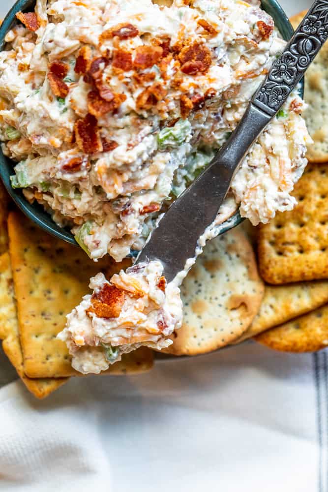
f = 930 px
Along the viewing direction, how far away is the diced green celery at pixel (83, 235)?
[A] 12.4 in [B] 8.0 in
A
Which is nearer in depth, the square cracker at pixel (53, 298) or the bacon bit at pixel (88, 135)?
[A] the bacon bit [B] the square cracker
A
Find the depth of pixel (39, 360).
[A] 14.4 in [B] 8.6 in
A
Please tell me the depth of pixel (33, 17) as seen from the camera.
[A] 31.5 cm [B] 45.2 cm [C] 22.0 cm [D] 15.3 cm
A
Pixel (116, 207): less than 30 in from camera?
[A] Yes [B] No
A
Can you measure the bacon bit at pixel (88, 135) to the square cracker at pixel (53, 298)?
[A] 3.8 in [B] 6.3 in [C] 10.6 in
A
